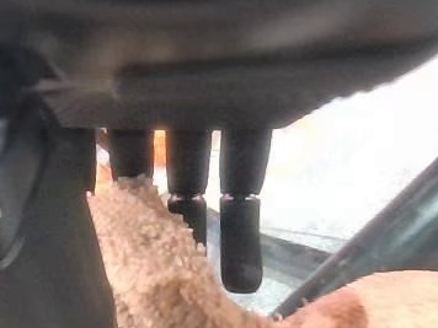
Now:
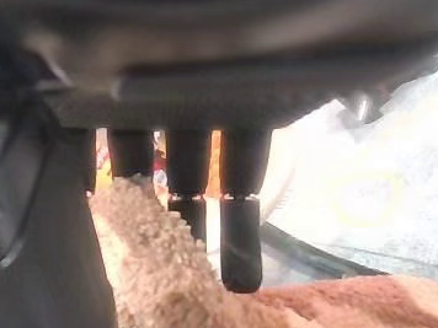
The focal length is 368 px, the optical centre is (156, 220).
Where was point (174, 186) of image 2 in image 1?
on the gripper
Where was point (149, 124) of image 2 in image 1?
on the gripper
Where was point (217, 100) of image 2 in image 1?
on the gripper
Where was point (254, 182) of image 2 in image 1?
on the gripper
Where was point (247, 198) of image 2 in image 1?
on the gripper
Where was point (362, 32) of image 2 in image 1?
on the gripper
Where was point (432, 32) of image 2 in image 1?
on the gripper
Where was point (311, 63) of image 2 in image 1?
on the gripper
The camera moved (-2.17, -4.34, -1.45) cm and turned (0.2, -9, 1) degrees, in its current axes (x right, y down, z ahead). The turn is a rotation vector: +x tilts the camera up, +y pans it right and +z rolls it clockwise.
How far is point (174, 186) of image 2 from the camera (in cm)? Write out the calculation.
Same point in image 1: it moves with the camera, so can't triangulate
Depth by eye ≈ 14.0 cm
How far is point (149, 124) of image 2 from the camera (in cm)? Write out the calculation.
Same point in image 1: it moves with the camera, so can't triangulate
Depth by eye ≈ 7.6 cm
